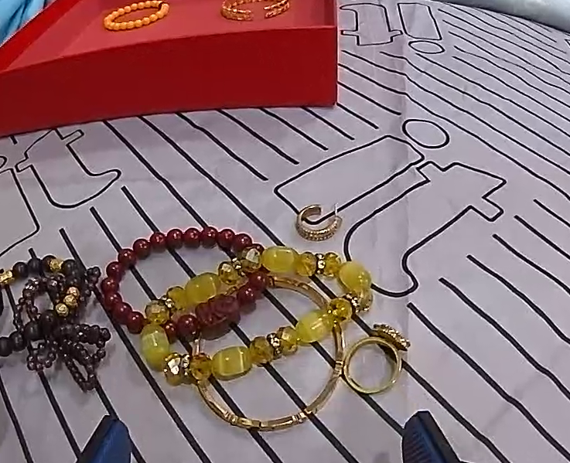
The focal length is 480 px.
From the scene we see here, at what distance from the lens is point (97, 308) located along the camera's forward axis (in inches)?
7.30

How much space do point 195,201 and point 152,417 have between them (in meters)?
0.10

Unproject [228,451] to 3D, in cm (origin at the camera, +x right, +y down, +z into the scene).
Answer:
(-1.8, 7.0, 14.2)

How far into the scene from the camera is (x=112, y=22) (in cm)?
40.1

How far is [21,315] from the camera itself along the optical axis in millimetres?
181

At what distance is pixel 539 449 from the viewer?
5.21 inches

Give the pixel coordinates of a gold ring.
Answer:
(376, 360)

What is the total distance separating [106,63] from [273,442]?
0.726 feet

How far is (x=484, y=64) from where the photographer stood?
309mm

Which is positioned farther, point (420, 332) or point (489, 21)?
point (489, 21)

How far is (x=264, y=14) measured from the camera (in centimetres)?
38.7

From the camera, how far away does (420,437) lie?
0.328ft

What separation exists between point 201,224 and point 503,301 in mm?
132

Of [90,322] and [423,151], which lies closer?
[90,322]

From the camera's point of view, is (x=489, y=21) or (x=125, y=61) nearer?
(x=125, y=61)

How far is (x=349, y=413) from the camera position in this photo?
149mm

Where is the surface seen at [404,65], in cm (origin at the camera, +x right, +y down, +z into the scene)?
(8.1, -11.4, 30.6)

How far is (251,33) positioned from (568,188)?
0.18m
